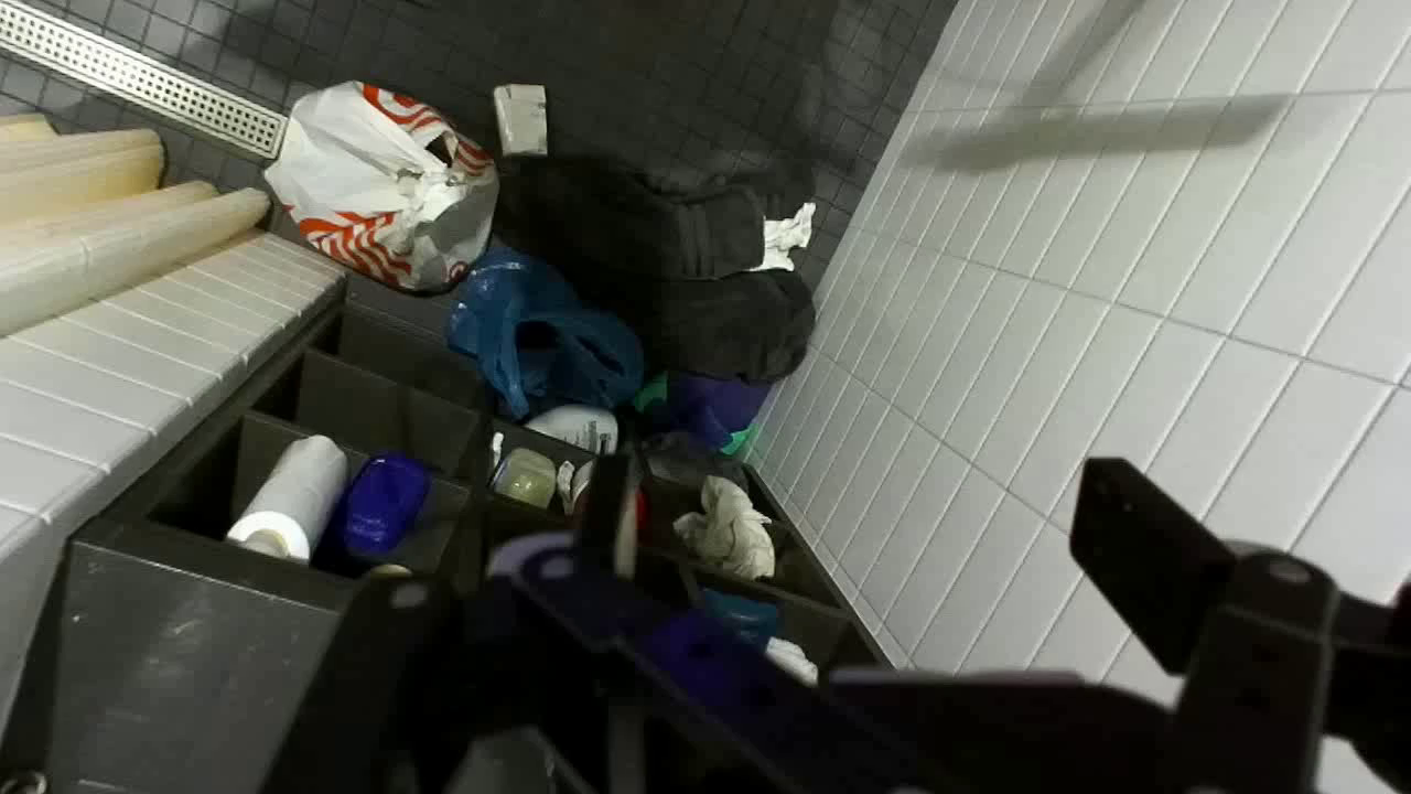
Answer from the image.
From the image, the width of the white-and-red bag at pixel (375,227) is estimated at 1.2 ft.
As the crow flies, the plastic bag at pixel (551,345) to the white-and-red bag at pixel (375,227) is 1.0 ft.
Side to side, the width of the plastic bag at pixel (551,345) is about 1.1 ft.
